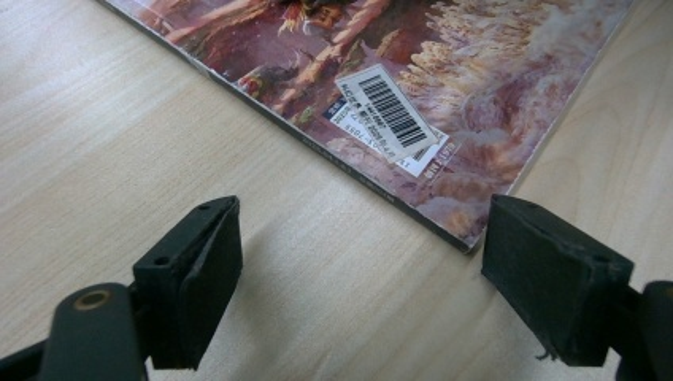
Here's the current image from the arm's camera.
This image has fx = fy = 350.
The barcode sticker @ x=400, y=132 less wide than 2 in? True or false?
True

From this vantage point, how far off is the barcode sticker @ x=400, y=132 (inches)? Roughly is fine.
That's 5 in.

